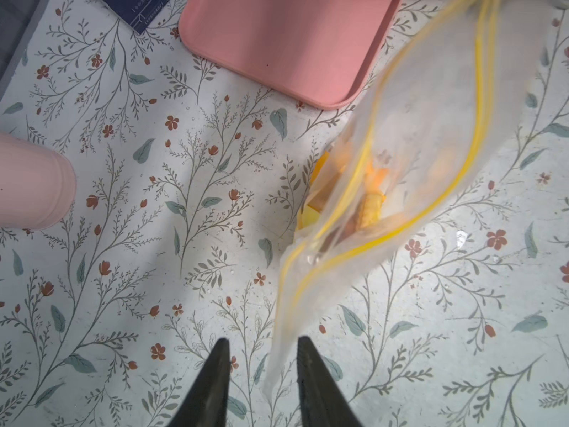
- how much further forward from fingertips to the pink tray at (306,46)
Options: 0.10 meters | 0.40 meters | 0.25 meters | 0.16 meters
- 0.25 meters
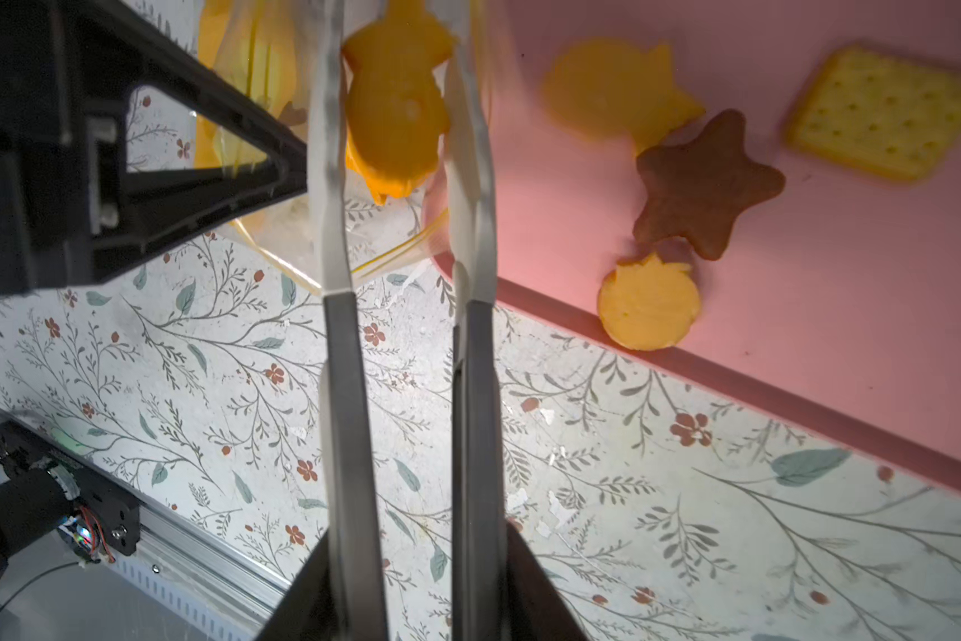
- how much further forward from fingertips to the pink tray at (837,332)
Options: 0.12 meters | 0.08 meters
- 0.08 meters
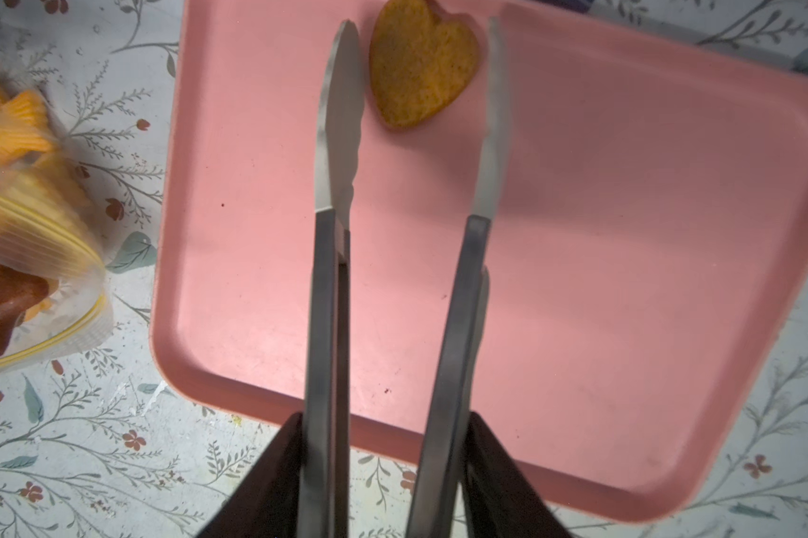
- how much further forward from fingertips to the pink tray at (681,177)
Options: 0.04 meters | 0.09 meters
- 0.09 meters
